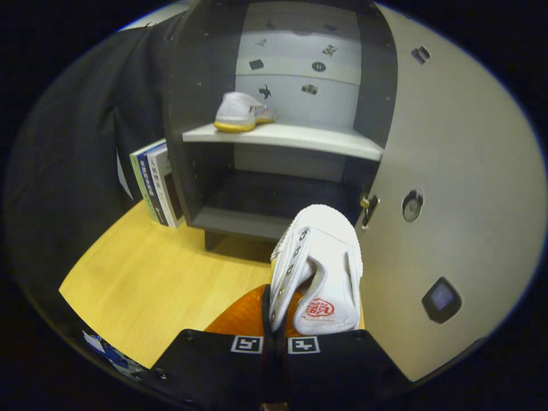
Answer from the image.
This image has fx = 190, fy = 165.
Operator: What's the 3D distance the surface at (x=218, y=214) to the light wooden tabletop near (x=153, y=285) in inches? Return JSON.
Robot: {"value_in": 9.8}
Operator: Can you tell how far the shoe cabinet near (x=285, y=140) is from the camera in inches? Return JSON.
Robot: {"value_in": 9.4}
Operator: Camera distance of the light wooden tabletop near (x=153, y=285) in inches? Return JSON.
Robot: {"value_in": 12.7}
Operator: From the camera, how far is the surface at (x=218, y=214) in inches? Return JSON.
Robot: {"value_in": 14.8}
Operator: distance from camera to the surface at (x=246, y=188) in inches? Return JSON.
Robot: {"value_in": 18.4}
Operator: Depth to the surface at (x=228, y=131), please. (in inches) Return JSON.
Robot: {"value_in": 9.6}
